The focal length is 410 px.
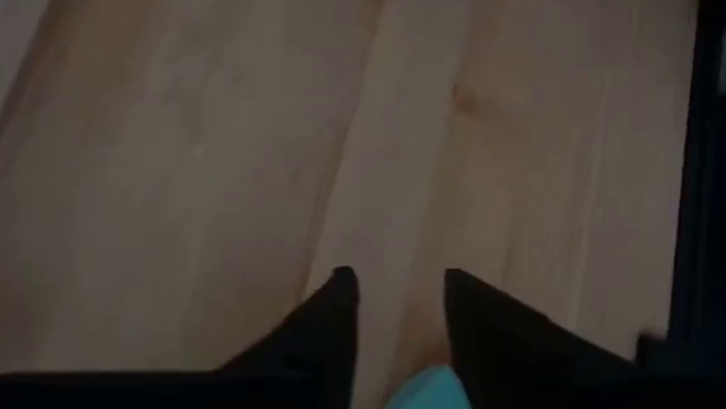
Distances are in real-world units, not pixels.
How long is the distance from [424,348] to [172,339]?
0.354 ft

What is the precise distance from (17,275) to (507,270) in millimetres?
208

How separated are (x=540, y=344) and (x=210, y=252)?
14.3 cm

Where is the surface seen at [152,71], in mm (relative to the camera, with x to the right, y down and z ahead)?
(-91, -57, 179)

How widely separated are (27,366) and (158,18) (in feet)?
0.493

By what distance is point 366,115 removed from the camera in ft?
0.648

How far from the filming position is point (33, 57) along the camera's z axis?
17.0cm

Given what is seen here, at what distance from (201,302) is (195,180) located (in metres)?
0.051

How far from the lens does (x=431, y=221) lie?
7.73 inches

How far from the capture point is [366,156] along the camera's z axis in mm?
194

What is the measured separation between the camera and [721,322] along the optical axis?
0.220 metres

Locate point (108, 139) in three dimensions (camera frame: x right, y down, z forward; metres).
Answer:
(-0.105, -0.027, 0.171)

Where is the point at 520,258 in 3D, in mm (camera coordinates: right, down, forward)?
(78, 27, 204)

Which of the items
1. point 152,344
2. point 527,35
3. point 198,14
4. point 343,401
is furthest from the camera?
point 527,35

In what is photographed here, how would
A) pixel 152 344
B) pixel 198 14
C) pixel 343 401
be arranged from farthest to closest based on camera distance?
pixel 198 14 > pixel 152 344 > pixel 343 401

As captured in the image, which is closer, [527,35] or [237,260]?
[237,260]

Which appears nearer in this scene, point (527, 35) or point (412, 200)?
point (412, 200)

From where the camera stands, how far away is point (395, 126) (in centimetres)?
20.0

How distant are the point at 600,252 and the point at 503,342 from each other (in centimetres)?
17.6

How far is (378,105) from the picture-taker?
7.85 inches

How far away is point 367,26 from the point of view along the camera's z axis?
205 mm

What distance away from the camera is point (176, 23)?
0.185 m

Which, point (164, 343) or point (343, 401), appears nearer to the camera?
point (343, 401)
